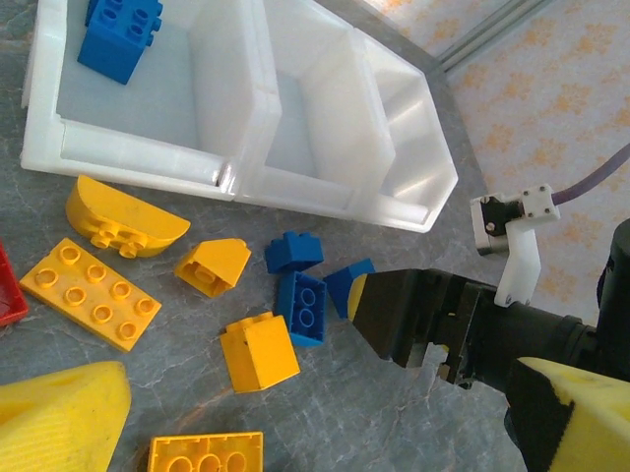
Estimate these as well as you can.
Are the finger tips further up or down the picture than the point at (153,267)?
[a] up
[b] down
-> [b] down
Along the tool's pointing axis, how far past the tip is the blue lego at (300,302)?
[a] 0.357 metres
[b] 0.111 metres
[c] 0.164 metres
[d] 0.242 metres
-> [c] 0.164 metres
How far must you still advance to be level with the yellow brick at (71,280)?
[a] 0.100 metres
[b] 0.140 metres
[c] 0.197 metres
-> [a] 0.100 metres
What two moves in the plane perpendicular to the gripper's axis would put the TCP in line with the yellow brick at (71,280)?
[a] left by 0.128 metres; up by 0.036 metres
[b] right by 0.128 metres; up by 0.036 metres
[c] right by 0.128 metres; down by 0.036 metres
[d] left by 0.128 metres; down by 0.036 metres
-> [d] left by 0.128 metres; down by 0.036 metres
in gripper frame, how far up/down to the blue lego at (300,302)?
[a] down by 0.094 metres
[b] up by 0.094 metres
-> [a] down by 0.094 metres
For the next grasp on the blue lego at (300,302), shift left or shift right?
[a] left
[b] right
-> [a] left
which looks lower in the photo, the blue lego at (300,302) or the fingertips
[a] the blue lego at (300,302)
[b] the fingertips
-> [b] the fingertips
